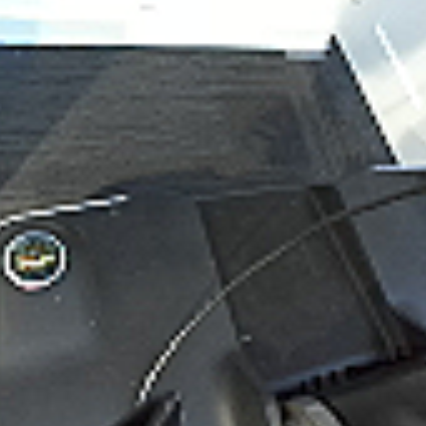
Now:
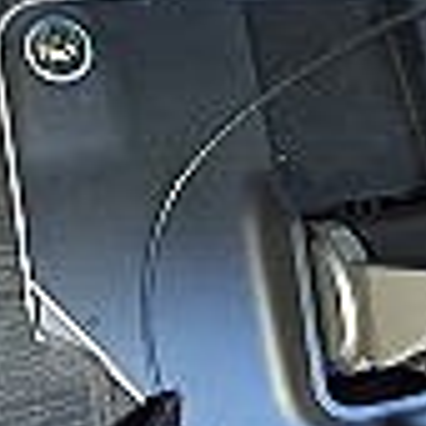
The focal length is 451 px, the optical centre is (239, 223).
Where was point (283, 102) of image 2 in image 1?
[243, 290]
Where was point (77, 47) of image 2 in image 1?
[53, 256]
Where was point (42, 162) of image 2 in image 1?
[12, 368]
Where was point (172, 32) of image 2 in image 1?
[139, 235]
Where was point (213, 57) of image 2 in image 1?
[176, 253]
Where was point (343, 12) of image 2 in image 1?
[282, 205]
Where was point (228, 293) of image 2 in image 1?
out of view
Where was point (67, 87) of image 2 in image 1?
[42, 293]
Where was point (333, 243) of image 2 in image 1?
[308, 419]
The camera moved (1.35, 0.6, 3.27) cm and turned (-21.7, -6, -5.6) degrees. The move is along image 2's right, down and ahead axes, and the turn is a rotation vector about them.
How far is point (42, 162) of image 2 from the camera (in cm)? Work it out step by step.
Same point in image 1: (12, 368)
Lens distortion: small
With the camera's turn undone = (12, 368) rotated by (21.7, 6, 5.6) degrees = (72, 172)
Disparity in x = 72 - 42 = 30 px
Pixels from centre = 72 - 239 = -167 px
Depth = (focal length · move right - pixels from centre · move ahead) / disparity = (451 · 1.35 - (-167) · 3.27) / 30 = (608.85 - (-546.09)) / 30 = 1154.94 / 30 = 38.5 cm
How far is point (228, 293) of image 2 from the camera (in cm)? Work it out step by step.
Same point in image 1: out of view, so can't triangulate
Estimated depth ≈ 40.6 cm
